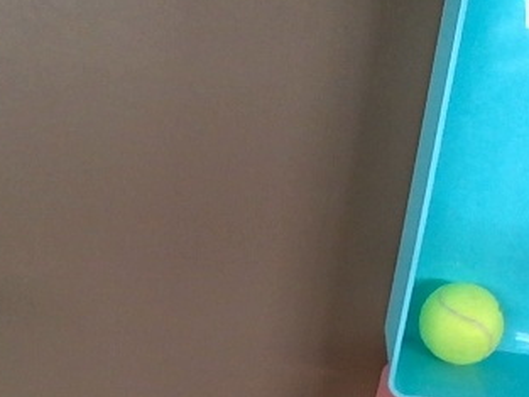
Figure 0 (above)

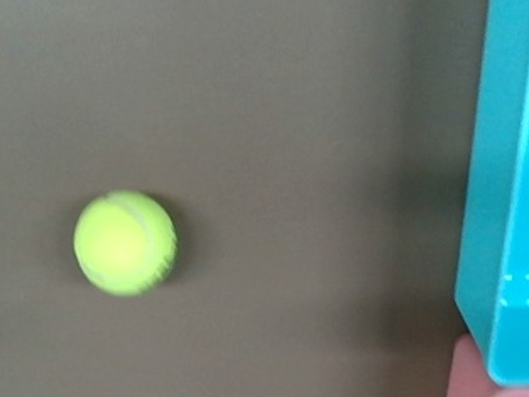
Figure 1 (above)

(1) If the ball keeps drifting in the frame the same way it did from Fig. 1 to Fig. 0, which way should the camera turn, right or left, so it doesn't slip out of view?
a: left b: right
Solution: b
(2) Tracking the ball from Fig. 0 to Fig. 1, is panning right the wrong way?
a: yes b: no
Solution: a
